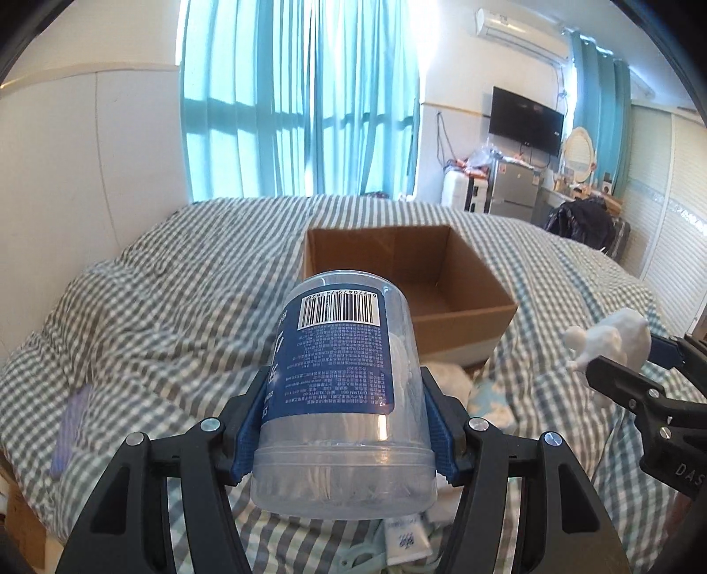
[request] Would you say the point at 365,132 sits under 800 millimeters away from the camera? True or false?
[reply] False
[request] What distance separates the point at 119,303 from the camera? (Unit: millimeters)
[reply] 336 millimeters
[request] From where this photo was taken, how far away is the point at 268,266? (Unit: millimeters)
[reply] 451 millimeters
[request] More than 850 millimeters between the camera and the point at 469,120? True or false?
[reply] True
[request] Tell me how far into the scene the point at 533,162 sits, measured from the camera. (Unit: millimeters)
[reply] 1708 millimeters
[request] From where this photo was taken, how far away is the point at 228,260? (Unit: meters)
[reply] 0.486 meters
